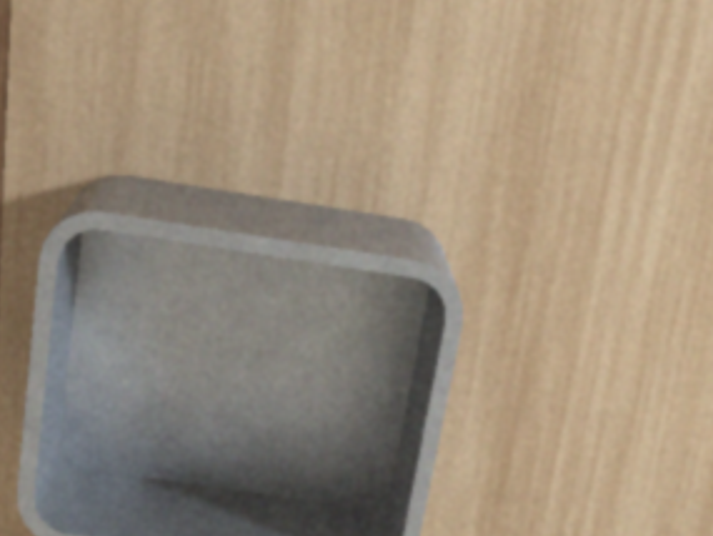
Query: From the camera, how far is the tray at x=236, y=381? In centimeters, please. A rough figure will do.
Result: 43 cm
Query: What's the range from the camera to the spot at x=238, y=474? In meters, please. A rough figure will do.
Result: 0.44 m
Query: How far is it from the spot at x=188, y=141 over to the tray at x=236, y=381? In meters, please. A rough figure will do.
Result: 0.07 m
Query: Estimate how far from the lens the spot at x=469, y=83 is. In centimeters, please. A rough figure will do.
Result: 42 cm
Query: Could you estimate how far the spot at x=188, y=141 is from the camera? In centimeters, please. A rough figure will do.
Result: 42 cm
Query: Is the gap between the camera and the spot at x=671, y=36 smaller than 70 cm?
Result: yes
